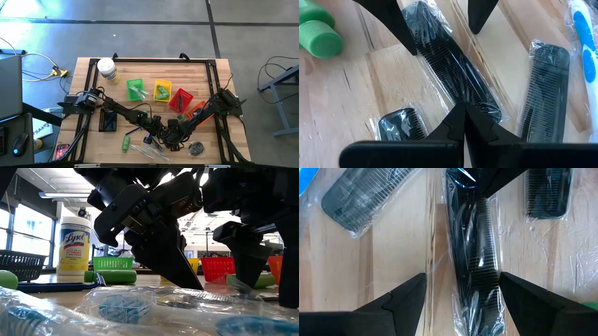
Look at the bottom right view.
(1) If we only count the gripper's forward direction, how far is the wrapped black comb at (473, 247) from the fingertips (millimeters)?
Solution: That'd be 6 mm.
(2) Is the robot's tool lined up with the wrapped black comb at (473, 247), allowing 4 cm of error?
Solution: yes
